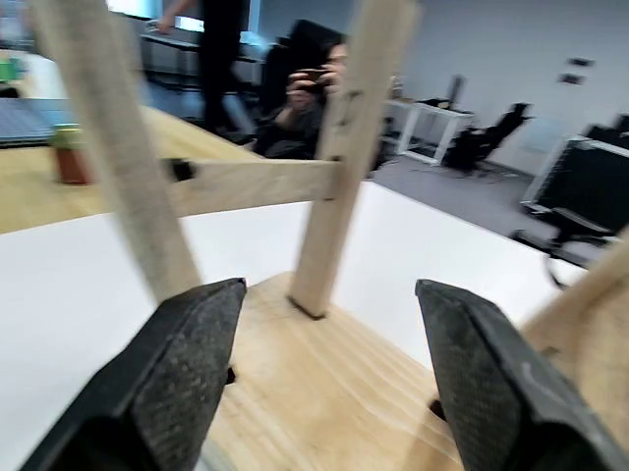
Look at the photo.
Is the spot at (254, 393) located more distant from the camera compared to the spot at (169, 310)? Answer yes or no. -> Yes
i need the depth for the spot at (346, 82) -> 18.7 centimetres
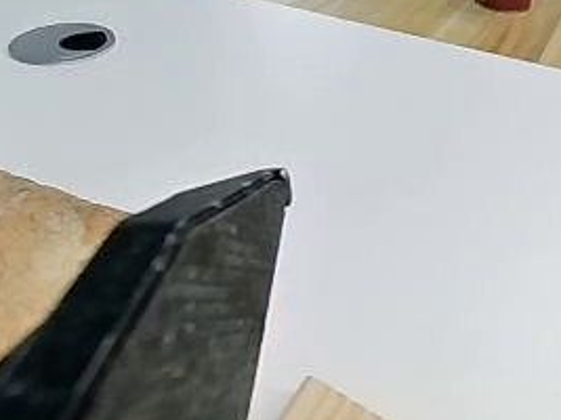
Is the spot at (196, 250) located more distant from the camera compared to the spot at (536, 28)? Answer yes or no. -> No
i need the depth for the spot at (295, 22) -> 49.3 centimetres
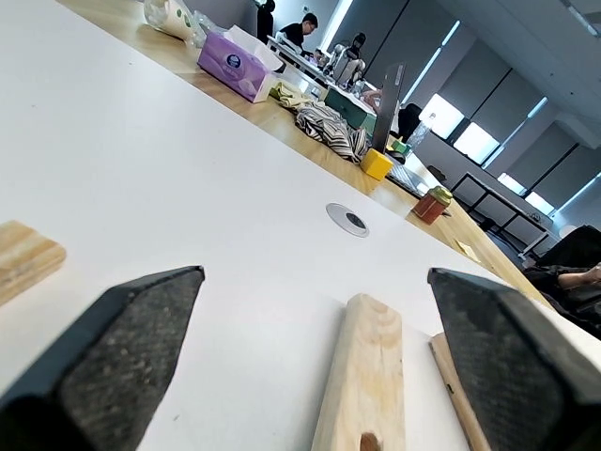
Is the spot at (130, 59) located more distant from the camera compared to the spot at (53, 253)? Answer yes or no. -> Yes
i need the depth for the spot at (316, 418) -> 12.8 centimetres
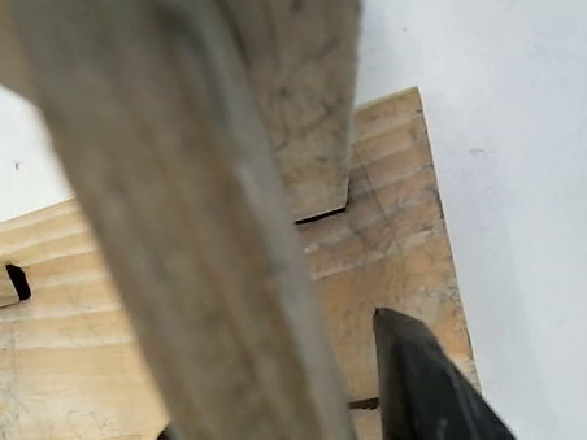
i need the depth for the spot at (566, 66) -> 13.9 centimetres
